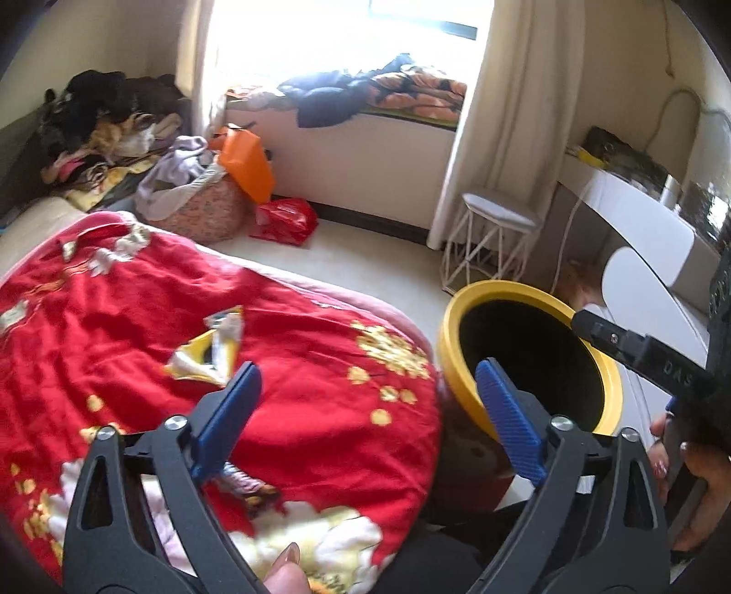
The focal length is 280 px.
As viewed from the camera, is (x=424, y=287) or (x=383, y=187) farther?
(x=383, y=187)

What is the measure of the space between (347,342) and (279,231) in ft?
4.02

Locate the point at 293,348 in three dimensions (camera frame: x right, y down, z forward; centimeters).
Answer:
(-7.0, 5.6, 26.4)

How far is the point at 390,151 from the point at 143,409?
1.40 meters

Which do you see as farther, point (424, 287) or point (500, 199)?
point (424, 287)

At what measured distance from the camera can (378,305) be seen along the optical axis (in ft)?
1.17

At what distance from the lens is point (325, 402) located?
220mm

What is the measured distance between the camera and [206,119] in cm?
125.7

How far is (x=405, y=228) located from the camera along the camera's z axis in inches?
59.33

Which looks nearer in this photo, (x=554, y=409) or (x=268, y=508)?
(x=268, y=508)

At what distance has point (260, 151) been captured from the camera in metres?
1.26

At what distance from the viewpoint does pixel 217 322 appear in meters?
0.25

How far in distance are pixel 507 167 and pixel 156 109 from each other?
1906 millimetres

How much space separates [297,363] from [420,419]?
0.412 ft

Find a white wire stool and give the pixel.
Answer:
(494, 238)

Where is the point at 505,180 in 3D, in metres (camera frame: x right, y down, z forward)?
(0.640, -0.506, 1.104)

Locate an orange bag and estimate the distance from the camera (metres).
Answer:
(246, 165), 1.217 metres

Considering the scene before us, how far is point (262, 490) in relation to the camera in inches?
5.88

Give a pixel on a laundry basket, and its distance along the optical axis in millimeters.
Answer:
(200, 210), 1140 millimeters

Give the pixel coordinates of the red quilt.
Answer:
(114,320)

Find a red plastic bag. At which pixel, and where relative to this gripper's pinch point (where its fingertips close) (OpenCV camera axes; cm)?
(286, 219), offset (-39.6, -39.2, 121.2)

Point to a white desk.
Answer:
(640, 214)

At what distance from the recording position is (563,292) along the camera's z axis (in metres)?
0.99
